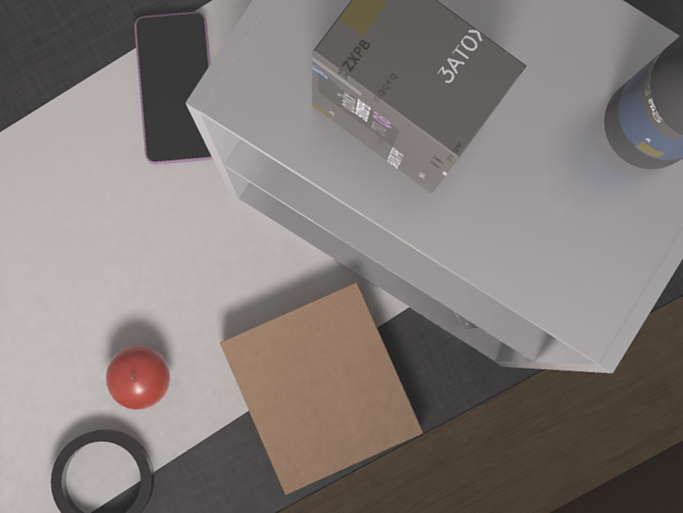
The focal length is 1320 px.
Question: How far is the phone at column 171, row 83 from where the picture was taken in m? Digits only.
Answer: 1.32

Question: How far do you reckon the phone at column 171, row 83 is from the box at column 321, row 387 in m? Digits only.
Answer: 0.34

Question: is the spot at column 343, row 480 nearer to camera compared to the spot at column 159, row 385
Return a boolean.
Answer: false

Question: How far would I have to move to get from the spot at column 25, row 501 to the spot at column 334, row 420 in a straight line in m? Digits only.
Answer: 0.31

